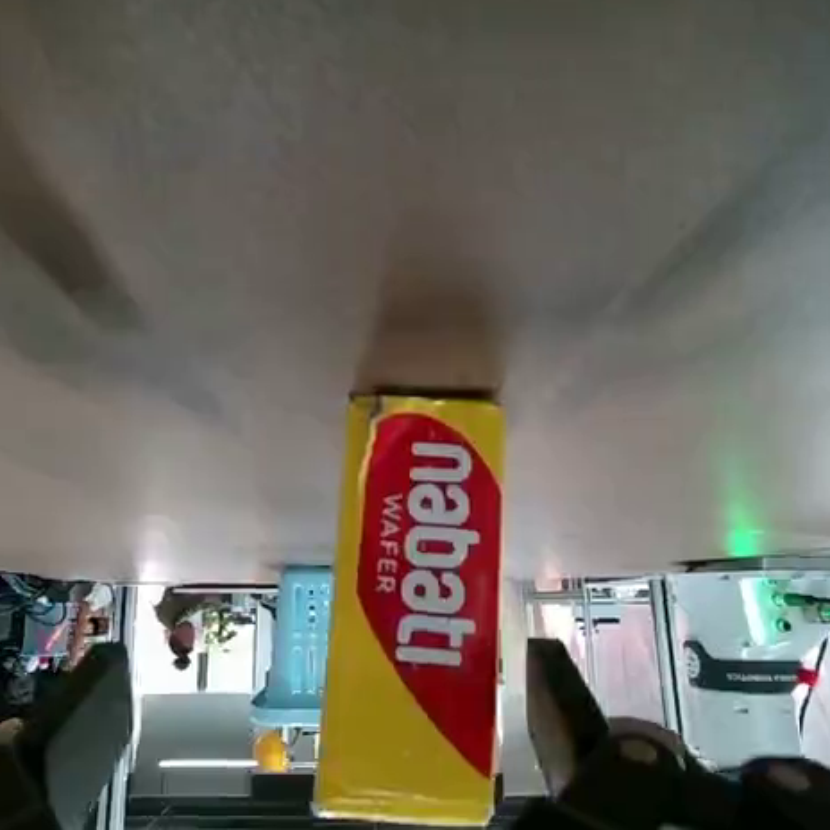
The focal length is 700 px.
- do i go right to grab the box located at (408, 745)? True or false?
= True
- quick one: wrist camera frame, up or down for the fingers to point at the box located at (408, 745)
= down
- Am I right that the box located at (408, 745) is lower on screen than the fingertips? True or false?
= True
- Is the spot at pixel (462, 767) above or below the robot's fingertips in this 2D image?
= Below
